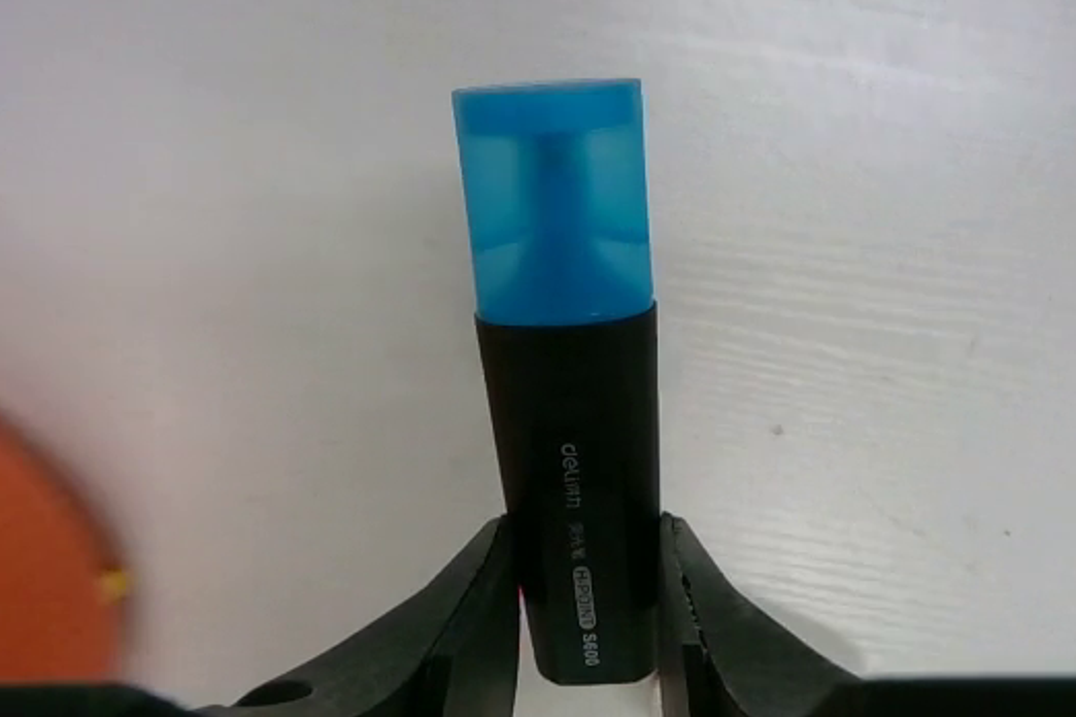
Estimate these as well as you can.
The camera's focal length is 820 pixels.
the depth at the blue-capped highlighter? (in m) Answer in JSON.
Answer: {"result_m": 0.111}
What's the minimum gripper opening that fits around the blue-capped highlighter? (in m) Answer in JSON.
Answer: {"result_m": 0.027}
